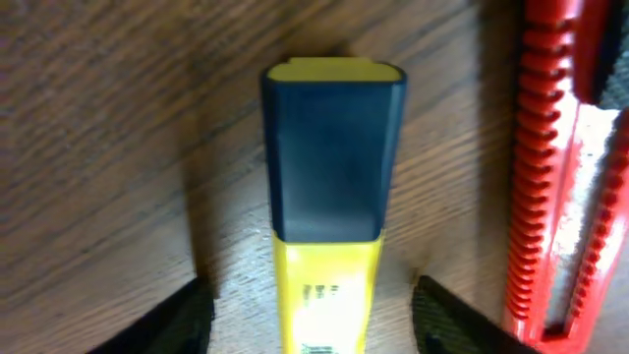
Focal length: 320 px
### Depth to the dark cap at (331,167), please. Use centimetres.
5.6

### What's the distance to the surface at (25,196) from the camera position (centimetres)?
7.9

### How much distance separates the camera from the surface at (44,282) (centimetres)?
9.5

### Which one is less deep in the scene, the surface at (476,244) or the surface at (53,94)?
surface at (53,94)

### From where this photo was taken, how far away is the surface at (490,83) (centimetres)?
6.6

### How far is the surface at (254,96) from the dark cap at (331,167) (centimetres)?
2.4

